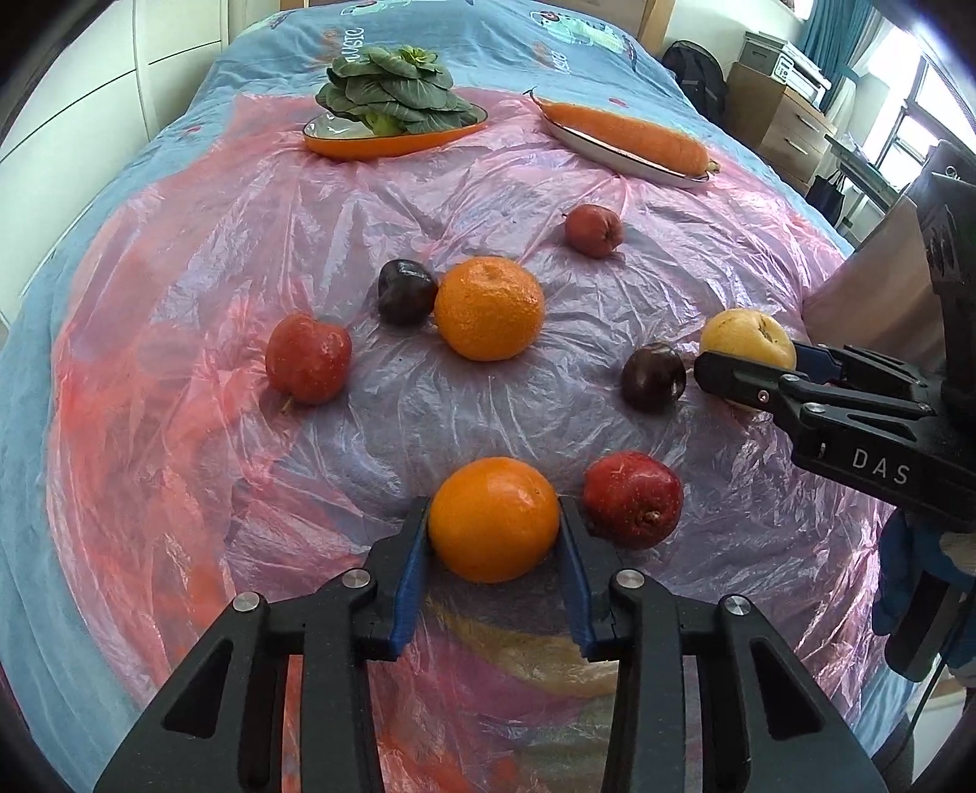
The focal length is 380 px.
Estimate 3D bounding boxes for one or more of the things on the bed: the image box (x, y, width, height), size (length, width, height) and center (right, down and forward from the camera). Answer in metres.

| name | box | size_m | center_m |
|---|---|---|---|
| red fruit | [265, 314, 87, 91] | [0.030, 0.027, 0.024] | [-0.065, -0.011, 0.126] |

